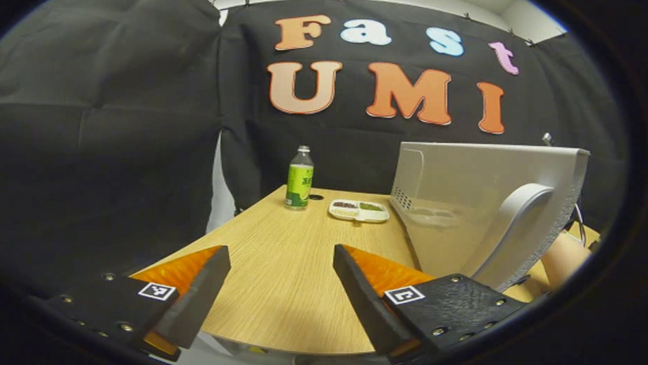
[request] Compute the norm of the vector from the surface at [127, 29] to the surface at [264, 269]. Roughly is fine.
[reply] 95 cm
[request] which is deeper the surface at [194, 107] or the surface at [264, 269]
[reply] The surface at [194, 107]
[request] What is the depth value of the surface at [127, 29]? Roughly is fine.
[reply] 37 cm
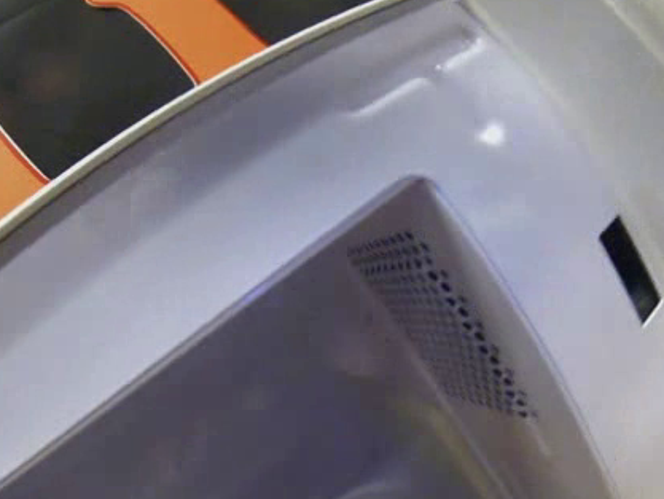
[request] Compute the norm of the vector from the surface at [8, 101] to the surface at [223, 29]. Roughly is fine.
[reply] 25 cm
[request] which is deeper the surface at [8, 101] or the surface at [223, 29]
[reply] The surface at [223, 29]
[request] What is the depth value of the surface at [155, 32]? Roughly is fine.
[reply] 49 cm
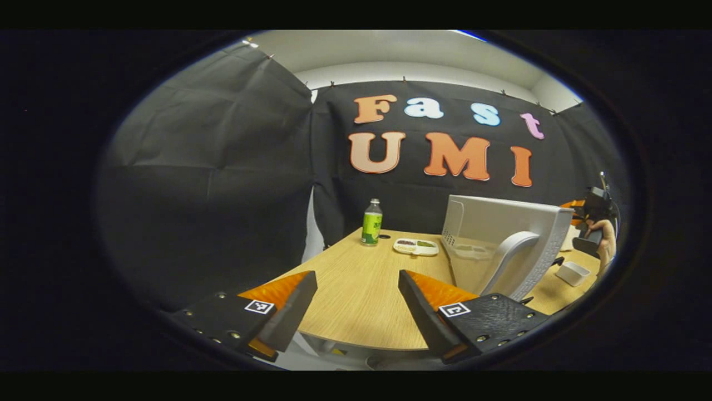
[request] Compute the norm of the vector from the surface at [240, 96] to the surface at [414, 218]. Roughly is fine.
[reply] 125 cm
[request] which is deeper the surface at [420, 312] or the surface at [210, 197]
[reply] The surface at [210, 197]
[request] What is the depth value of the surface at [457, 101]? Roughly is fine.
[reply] 90 cm
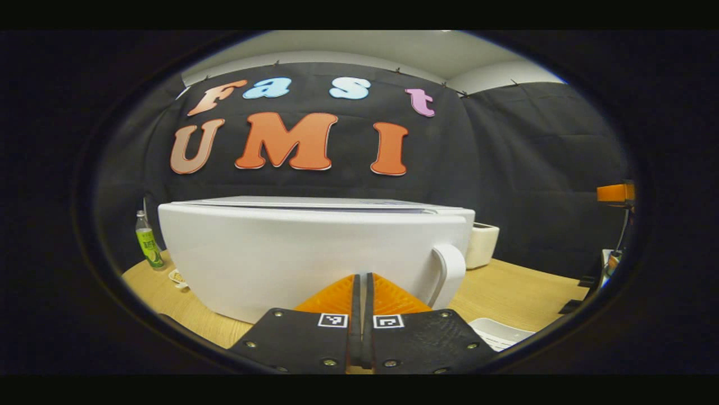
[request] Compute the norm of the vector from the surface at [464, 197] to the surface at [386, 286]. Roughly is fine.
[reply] 98 cm
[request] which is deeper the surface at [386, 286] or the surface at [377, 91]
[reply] The surface at [377, 91]
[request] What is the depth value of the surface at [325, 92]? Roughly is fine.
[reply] 71 cm
